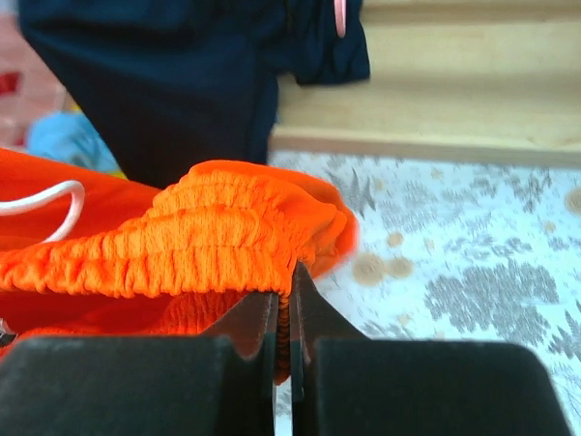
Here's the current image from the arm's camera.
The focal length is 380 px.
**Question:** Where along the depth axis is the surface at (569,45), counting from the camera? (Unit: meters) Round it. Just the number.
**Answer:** 0.52

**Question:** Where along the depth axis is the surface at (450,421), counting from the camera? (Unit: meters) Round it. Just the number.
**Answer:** 0.03

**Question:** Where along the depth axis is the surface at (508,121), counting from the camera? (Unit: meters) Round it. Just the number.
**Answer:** 0.52

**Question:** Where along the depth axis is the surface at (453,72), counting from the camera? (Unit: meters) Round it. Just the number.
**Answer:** 0.55

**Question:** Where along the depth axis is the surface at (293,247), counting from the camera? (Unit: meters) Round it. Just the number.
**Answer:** 0.14

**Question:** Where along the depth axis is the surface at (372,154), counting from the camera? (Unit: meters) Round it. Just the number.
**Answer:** 0.55

